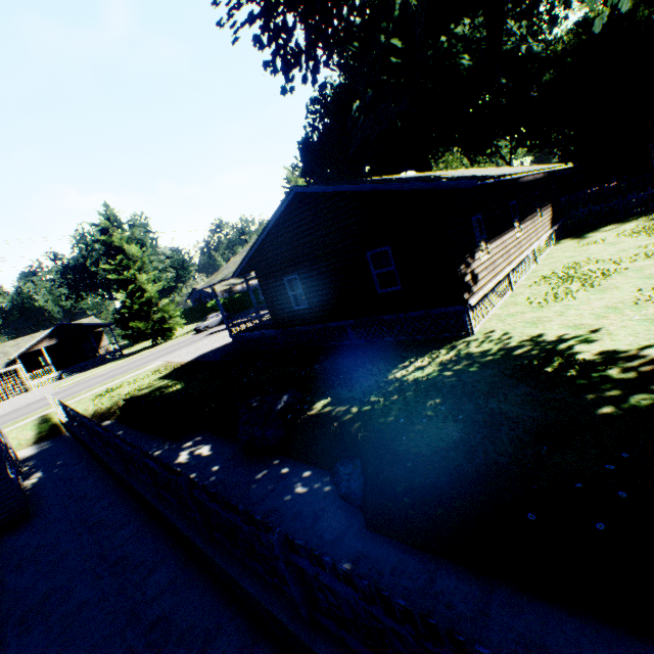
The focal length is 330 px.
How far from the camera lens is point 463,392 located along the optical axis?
734 cm

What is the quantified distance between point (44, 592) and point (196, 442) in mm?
5307

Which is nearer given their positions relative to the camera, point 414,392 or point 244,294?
point 414,392

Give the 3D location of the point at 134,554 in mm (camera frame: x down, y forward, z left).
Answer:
(5095, 7328, 4317)

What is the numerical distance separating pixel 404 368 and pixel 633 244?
13.7 metres

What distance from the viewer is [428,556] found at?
201 inches

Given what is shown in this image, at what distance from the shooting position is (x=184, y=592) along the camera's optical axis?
5934 millimetres

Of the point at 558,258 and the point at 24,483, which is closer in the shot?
the point at 24,483

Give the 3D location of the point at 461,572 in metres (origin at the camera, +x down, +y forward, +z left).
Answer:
(3.55, 4.72, -1.94)

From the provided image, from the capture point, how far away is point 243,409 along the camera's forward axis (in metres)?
10.6

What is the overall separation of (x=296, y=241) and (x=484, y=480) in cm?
1160

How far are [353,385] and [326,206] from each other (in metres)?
6.90

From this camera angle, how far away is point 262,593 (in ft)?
14.1

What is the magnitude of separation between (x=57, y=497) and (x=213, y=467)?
6353mm

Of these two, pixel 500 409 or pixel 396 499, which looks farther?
pixel 500 409

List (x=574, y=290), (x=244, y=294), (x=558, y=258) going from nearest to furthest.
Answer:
(x=574, y=290), (x=558, y=258), (x=244, y=294)

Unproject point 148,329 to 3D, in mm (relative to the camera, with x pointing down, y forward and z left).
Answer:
(321, 41125, 22426)

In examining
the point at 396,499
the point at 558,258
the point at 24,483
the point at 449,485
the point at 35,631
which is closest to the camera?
the point at 449,485

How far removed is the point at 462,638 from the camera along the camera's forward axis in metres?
2.09

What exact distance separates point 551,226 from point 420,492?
71.8 feet

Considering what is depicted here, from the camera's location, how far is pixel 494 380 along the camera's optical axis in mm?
7551

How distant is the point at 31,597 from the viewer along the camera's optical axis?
7070 mm

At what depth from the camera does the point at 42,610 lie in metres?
6.61
